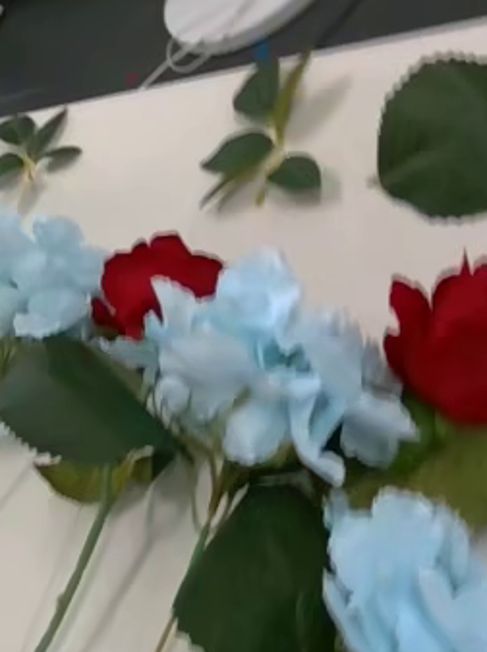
Question: Depth comparison between point column 113, row 310 and point column 188, row 312: which is farther?
Answer: Point column 113, row 310 lies farther out.

Question: Estimate the real-world distance between point column 410, row 519 and point column 437, row 488.
Answer: Close to 46 mm.

Question: Looking at this photo, what's the depth of point column 437, row 488?
Answer: The depth is 309 mm.

Question: I'd like the distance from the camera to point column 130, row 614.
Answer: I'd say 387 mm.

Question: When you look at this photo, can you tell me which of the two, point column 445, row 169 or point column 410, row 519, is positioned farther away from the camera that took it?
Answer: Point column 445, row 169 is further.

Question: Compute the depth of point column 14, row 399 in camera coordinates.
Answer: Maybe 323 mm.

